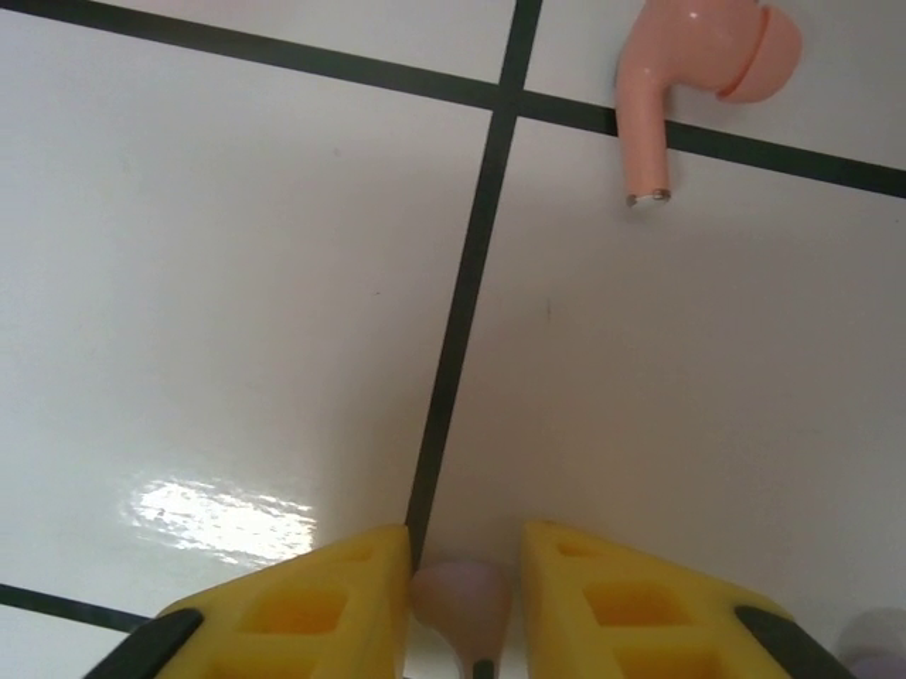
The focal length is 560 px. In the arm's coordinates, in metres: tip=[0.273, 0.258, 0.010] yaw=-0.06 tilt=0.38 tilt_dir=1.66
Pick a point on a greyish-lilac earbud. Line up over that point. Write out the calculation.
Greyish-lilac earbud: pixel (460, 594)
Spot straight below the gripper: (465, 551)
Gap right in the image ≈ -0.001 m
Gap up in the image ≈ -0.005 m
Image right, in the arm's axes = (cos(yaw), sin(yaw)) = (cos(-0.06), sin(-0.06)) = (0.998, -0.060)
Image up, in the arm's axes = (-sin(yaw), cos(yaw)) = (0.060, 0.998)
Move = gap right * image right + gap up * image up = -0.001 * (0.998, -0.060) + (-0.005) * (0.060, 0.998) = (-0.001, -0.005) m
Target = tip + move = (0.273, 0.258) + (-0.001, -0.005) = (0.272, 0.253) m
Length of the move = sqrt((-0.001)^2 + (-0.005)^2) = 0.005 m
Lined up already (within 0.02 m)? 0.005 < 0.02, so yes
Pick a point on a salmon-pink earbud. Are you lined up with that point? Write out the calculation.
Salmon-pink earbud: pixel (694, 71)
Spot straight below the gripper: (465, 551)
Gap right in the image ≈ 0.032 m
Gap up in the image ≈ 0.072 m
Image right, in the arm's axes = (cos(yaw), sin(yaw)) = (cos(-0.06), sin(-0.06)) = (0.998, -0.060)
Image up, in the arm's axes = (-sin(yaw), cos(yaw)) = (0.060, 0.998)
Move = gap right * image right + gap up * image up = 0.032 * (0.998, -0.060) + 0.072 * (0.060, 0.998) = (0.036, 0.070) m
Target = tip + move = (0.273, 0.258) + (0.036, 0.070) = (0.309, 0.328) m
Length of the move = sqrt(0.036^2 + 0.070^2) = 0.079 m
Lined up (within 0.02 m)? 0.079 >= 0.02, so no
